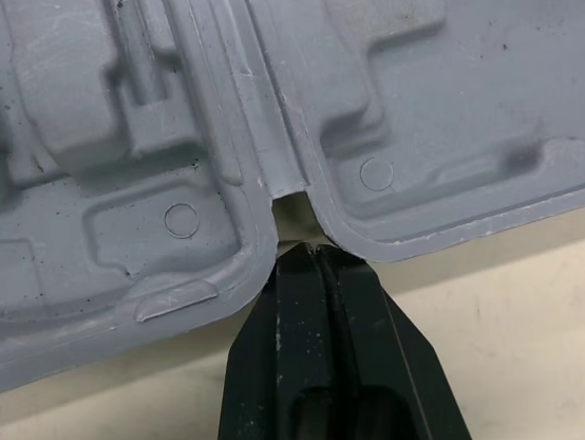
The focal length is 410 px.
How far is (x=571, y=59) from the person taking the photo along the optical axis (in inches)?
4.38

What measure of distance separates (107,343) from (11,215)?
41 mm

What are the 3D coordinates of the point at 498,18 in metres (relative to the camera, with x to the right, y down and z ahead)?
(0.055, -0.053, 0.109)

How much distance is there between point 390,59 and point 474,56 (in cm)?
2.3

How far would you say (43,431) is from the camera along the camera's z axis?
0.093m

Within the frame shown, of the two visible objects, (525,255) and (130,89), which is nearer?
(130,89)

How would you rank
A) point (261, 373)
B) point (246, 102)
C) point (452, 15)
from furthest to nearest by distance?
point (452, 15) → point (246, 102) → point (261, 373)

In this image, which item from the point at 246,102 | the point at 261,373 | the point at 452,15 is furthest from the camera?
the point at 452,15

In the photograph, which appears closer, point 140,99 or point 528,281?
point 140,99

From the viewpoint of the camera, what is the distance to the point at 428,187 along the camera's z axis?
3.96 inches

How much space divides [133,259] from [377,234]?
0.055 m

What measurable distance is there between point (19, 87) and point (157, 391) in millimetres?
74

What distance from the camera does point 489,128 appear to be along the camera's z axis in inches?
4.14

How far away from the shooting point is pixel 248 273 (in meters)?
0.076

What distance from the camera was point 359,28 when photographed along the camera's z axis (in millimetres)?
97

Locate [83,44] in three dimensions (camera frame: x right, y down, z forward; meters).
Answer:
(-0.043, -0.036, 0.083)

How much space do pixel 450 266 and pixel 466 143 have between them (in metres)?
0.032

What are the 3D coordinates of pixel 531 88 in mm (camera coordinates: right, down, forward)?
(63, -35, 109)

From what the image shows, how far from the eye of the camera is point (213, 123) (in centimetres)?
8.1

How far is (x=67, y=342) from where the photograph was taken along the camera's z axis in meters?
0.074

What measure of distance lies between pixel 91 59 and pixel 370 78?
0.196 feet

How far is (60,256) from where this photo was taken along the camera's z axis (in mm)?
91
